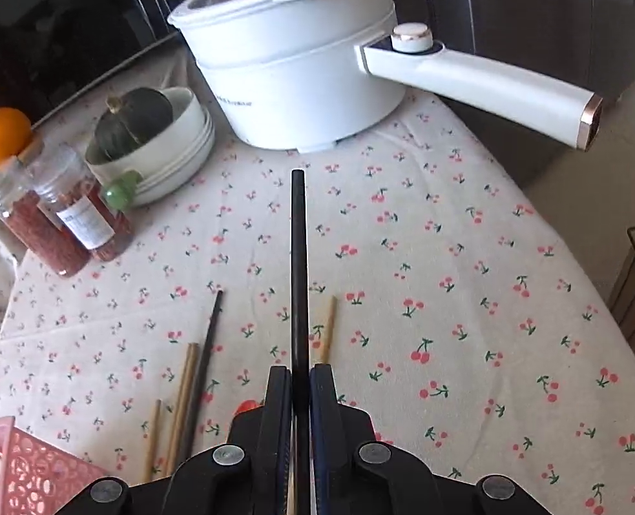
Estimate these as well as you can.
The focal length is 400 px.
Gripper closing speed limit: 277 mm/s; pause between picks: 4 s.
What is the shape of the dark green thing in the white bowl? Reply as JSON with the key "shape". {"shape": "round"}
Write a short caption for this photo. Gripper holding a black stick above a cherry-print tablecloth
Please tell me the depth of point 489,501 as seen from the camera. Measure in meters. 0.061 metres.
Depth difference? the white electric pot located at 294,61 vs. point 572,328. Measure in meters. 0.101 metres.
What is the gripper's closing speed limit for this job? The gripper's closing speed limit is 277 mm/s.
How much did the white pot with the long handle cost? The photo doesn't show what the pot cost, so I can't tell.
